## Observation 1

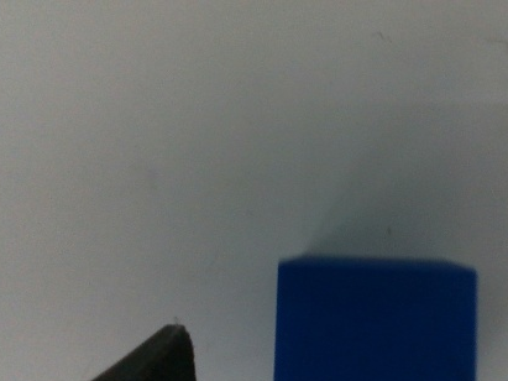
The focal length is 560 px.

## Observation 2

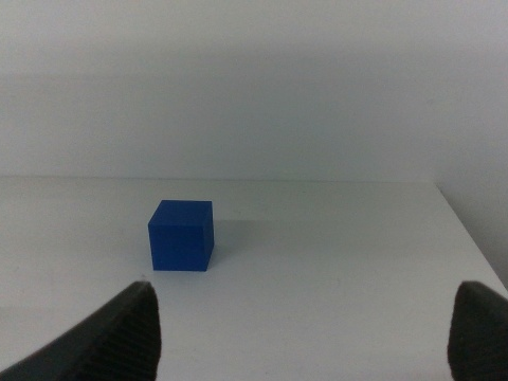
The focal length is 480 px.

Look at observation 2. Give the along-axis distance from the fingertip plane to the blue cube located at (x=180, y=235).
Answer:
around 296 mm
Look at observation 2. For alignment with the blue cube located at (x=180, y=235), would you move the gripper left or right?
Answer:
left
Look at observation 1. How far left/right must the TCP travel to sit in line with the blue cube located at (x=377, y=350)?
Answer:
right: 5 mm
